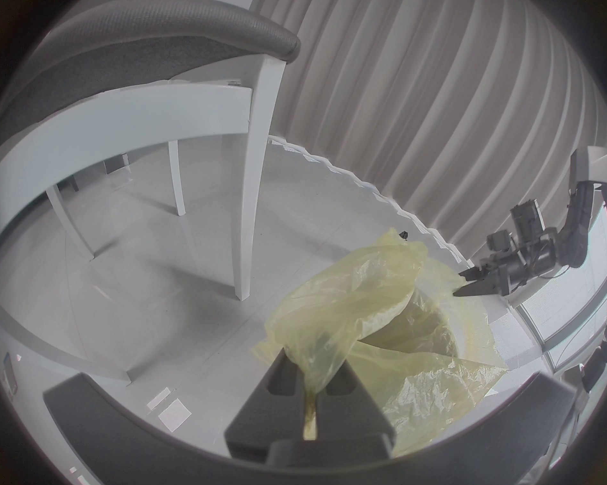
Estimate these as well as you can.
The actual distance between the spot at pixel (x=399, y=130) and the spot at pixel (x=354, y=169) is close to 43 centimetres.
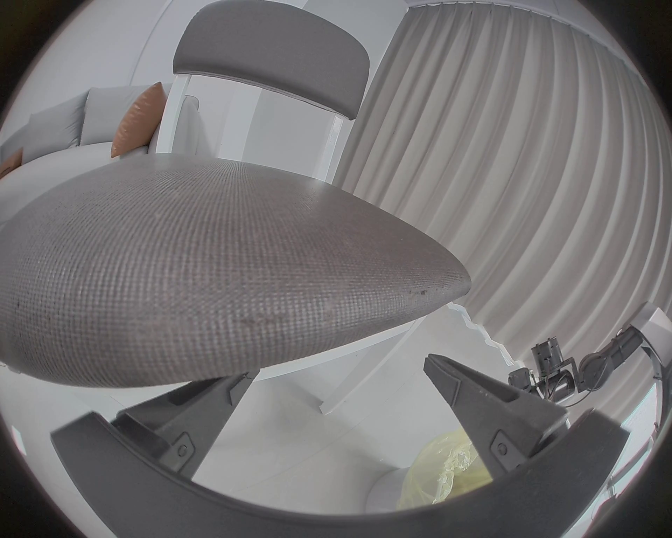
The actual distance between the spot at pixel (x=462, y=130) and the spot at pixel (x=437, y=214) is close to 70 centimetres.
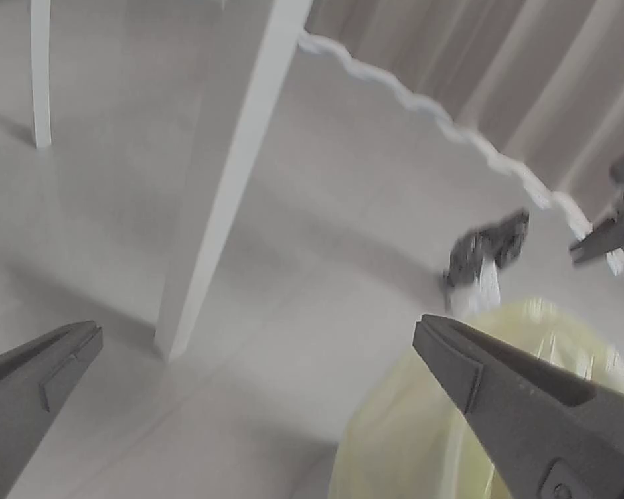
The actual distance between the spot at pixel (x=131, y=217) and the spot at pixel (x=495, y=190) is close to 96 centimetres.
